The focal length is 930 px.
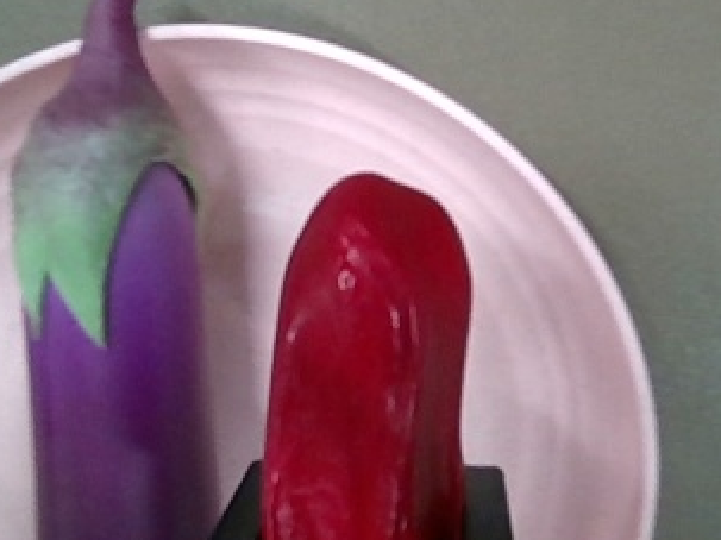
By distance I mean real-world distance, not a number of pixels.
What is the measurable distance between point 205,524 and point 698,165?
0.14m

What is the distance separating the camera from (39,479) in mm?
190

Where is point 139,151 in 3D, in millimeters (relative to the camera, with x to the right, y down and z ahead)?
(-42, -23, 179)

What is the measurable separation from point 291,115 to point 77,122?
5.1 cm

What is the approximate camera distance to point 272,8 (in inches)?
8.49

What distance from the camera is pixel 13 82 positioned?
19.6 cm

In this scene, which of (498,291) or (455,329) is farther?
(498,291)

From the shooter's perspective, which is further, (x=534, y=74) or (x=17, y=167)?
(x=534, y=74)

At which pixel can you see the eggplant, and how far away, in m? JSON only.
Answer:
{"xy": [110, 336], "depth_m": 0.178}

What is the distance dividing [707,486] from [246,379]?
0.391 ft

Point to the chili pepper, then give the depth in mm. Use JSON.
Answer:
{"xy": [355, 455], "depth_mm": 123}

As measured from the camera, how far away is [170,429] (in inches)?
7.30

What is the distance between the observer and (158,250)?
0.592 ft

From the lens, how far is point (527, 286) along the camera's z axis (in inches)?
8.35

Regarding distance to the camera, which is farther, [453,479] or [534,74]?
[534,74]

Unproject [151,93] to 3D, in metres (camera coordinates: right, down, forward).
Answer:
(-0.041, -0.035, 0.184)

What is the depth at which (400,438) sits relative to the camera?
12.1 cm

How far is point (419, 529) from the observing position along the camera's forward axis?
0.405 feet

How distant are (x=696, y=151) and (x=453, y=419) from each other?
119mm
